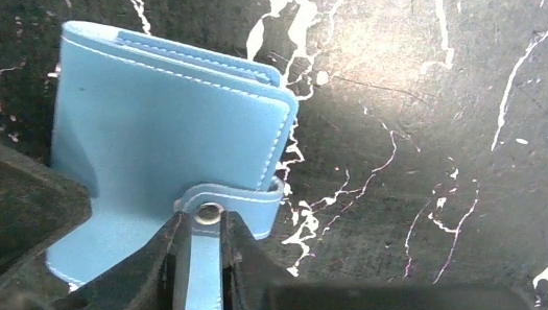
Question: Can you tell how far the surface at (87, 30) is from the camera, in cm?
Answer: 14.0 cm or so.

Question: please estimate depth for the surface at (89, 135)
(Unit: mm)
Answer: It's roughly 148 mm from the lens.

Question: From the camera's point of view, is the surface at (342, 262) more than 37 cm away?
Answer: No.

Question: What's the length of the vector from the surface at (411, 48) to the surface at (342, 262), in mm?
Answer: About 95 mm apart.

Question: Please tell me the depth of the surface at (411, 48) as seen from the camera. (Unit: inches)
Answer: I'd say 6.3 in.

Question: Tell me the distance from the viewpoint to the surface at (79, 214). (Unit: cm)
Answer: Close to 14.6 cm.

